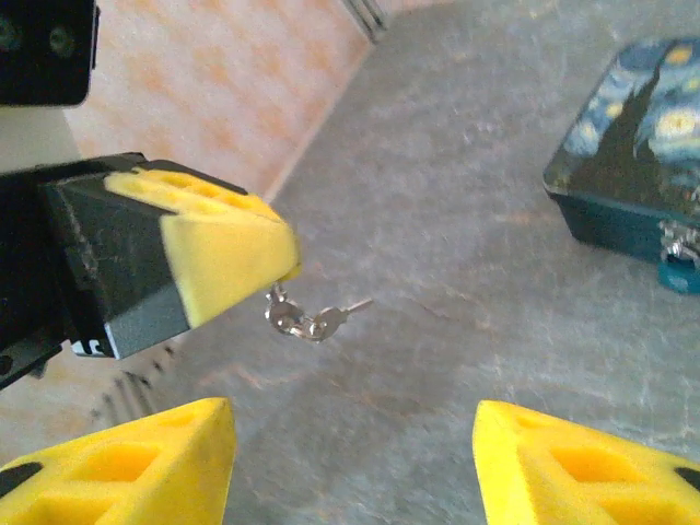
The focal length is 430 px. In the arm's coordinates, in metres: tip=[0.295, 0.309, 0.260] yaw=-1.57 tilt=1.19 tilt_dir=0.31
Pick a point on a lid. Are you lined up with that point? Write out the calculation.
Lid: pixel (630, 148)
Going straight down, the gripper lands at: (599, 513)
Gap right in the picture ≈ 0.092 m
Gap up in the picture ≈ 0.184 m
Picture right, in the arm's axes = (cos(yaw), sin(yaw)) = (cos(-1.57), sin(-1.57)) = (0.001, -1.000)
Picture up, in the arm's axes = (-sin(yaw), cos(yaw)) = (1.000, 0.001)
Move = gap right × picture right + gap up × picture up = 0.092 × (0.001, -1.000) + 0.184 × (1.000, 0.001) = (0.184, -0.092) m
Goal = tip + move = (0.295, 0.309) + (0.184, -0.092) = (0.479, 0.217) m
Length of the move = √(0.184² + (-0.092)²) = 0.206 m
Lined up (within 0.02 m)? 0.206 ≥ 0.02, so no
